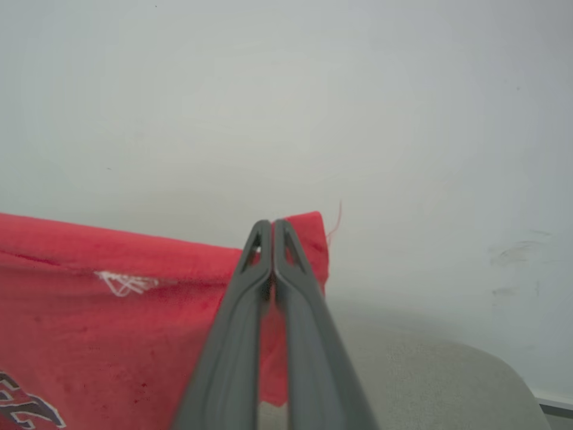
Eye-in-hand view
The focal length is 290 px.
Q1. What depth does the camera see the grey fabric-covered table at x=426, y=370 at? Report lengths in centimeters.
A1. 45.2 centimeters

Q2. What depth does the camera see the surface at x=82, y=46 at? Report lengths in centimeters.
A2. 52.5 centimeters

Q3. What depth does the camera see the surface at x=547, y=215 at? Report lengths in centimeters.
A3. 49.6 centimeters

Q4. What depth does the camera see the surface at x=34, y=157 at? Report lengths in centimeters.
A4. 69.0 centimeters

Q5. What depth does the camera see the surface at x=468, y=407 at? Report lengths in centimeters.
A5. 40.6 centimeters

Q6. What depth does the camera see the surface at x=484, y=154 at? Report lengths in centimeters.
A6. 47.1 centimeters

